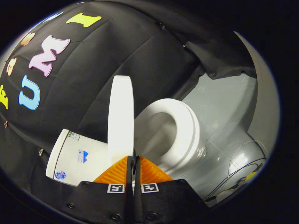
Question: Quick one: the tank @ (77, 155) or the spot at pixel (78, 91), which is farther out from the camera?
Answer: The spot at pixel (78, 91).

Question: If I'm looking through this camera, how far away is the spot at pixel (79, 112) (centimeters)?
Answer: 70 cm.

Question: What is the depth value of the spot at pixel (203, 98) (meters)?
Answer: 0.88 m.

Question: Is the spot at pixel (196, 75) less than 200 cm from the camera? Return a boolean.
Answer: True

